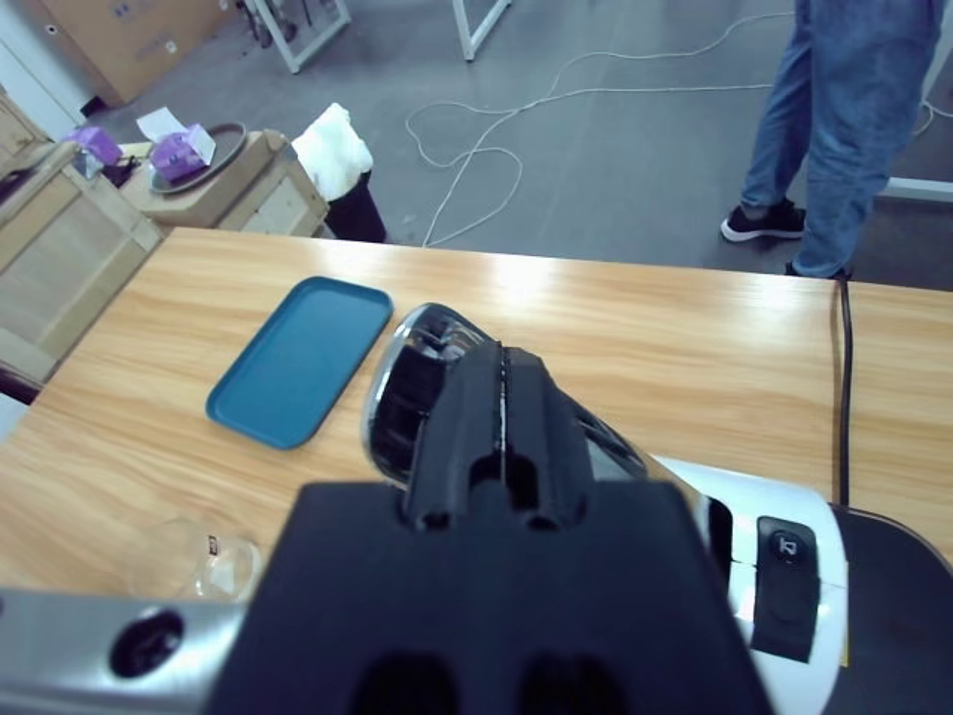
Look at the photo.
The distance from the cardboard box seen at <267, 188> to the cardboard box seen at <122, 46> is 3361 mm.
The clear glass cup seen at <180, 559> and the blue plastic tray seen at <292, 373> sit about 228 mm from each other.
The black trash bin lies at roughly 1630 mm from the camera.
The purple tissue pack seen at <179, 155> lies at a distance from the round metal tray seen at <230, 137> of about 138 mm.
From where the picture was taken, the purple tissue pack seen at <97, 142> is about 1253 mm away.
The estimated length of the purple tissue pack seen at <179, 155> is 152 mm.
